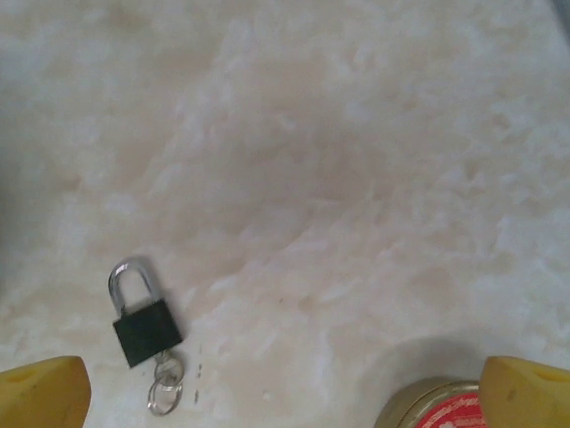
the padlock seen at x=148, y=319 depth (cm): 22.3
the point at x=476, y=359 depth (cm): 24.2
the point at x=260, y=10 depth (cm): 30.5
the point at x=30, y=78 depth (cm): 27.3
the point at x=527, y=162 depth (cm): 28.5
